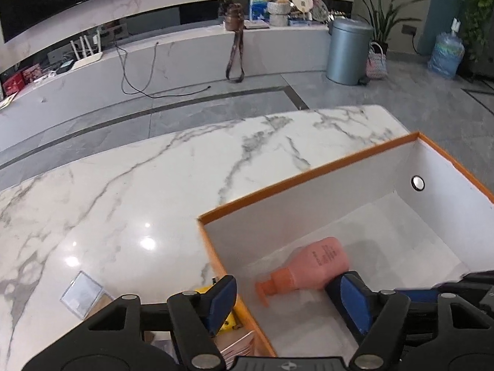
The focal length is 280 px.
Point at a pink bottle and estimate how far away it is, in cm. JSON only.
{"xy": [319, 262], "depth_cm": 27.7}
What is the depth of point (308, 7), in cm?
141.9
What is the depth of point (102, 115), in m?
1.260
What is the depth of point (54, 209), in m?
0.346
